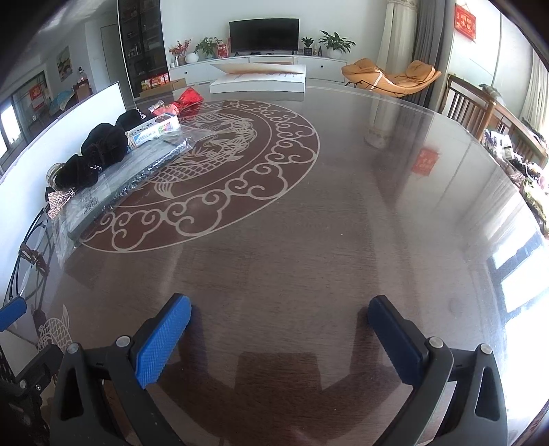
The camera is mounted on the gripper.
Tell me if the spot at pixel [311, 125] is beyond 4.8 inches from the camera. yep
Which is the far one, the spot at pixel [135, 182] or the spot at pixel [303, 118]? the spot at pixel [303, 118]
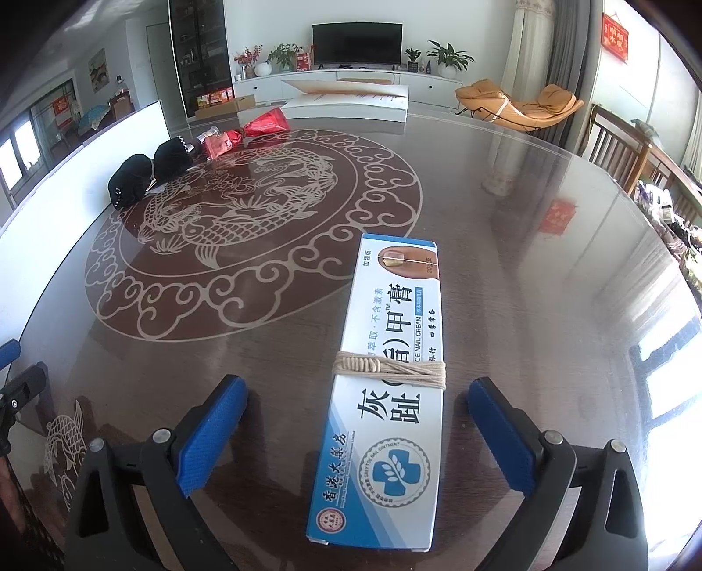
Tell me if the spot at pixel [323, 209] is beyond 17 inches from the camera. nope
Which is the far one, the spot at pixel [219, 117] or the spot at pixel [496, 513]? the spot at pixel [219, 117]
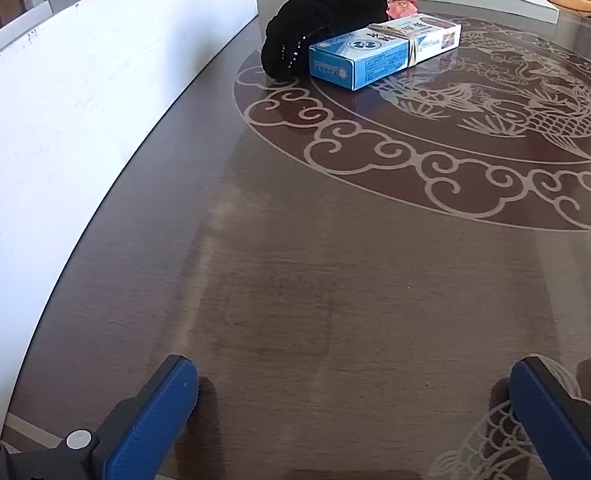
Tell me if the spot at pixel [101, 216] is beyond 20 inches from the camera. nope
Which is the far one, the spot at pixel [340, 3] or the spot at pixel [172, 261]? the spot at pixel [340, 3]
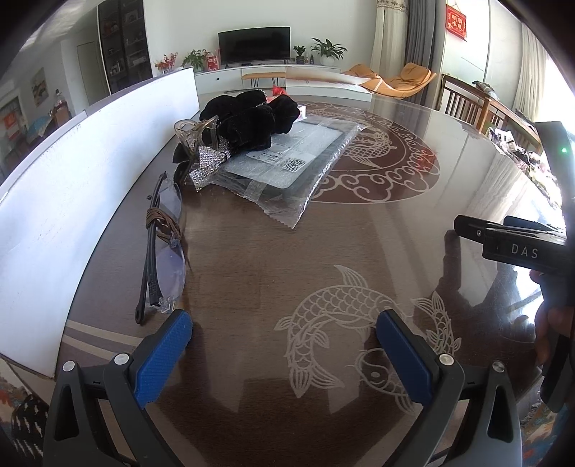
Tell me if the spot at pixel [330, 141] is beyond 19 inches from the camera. nope
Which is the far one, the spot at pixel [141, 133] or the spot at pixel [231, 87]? the spot at pixel [231, 87]
